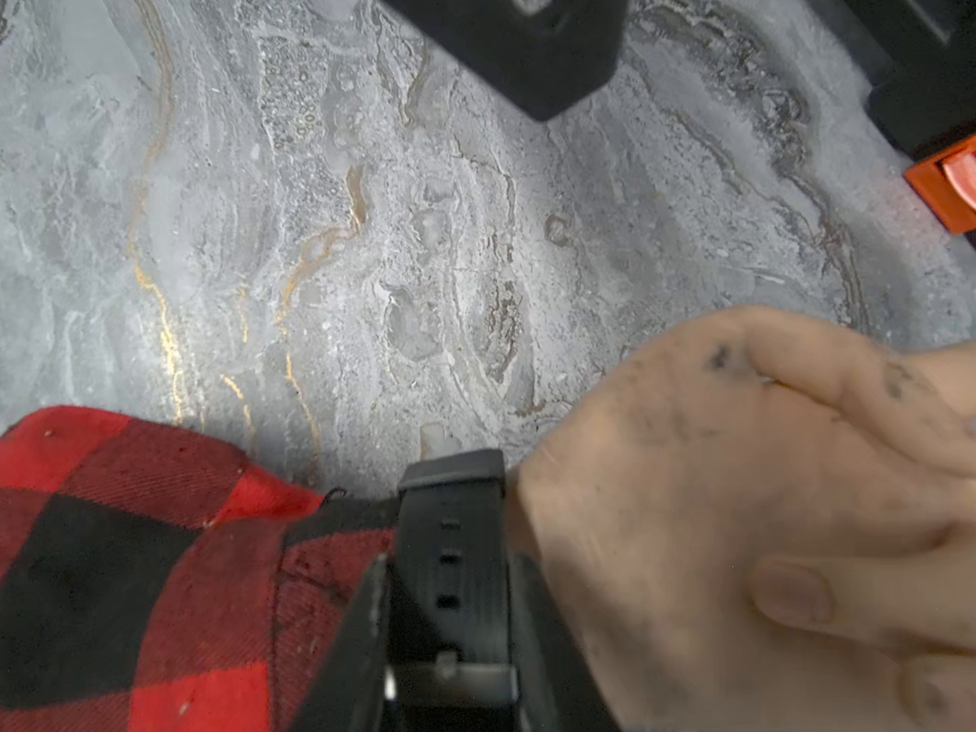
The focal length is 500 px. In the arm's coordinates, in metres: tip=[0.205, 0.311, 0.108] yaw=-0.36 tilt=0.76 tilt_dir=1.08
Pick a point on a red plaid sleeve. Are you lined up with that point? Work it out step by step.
Red plaid sleeve: pixel (36, 657)
Spot straight below the gripper: (458, 587)
Gap right in the picture ≈ -0.091 m
Gap up in the picture ≈ -0.019 m
Picture right, in the arm's axes = (cos(yaw), sin(yaw)) = (cos(-0.36), sin(-0.36)) = (0.936, -0.352)
Picture up, in the arm's axes = (-sin(yaw), cos(yaw)) = (0.352, 0.936)
Move = gap right × picture right + gap up × picture up = -0.091 × (0.936, -0.352) + (-0.019) × (0.352, 0.936) = (-0.092, 0.014) m
Goal = tip + move = (0.205, 0.311) + (-0.092, 0.014) = (0.113, 0.325) m
Distance to move = √((-0.092)² + 0.014²) = 0.093 m
Lined up (within 0.02 m)? 0.093 ≥ 0.02, so no
